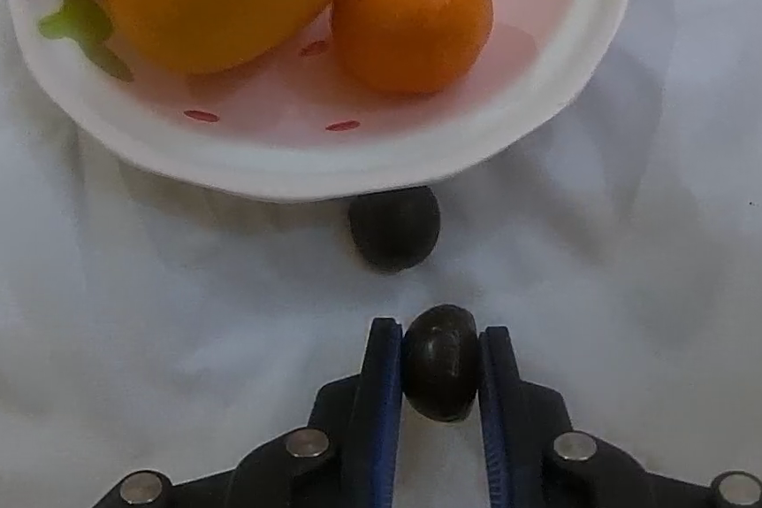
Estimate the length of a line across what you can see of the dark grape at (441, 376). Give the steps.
Physical size ≈ 2.5 cm
Edge pixels: (441, 304), (441, 421)
Size in pixels = 421 − 304 = 117 px
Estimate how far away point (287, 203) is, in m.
0.138
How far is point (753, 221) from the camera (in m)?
0.162
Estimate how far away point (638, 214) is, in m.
0.159
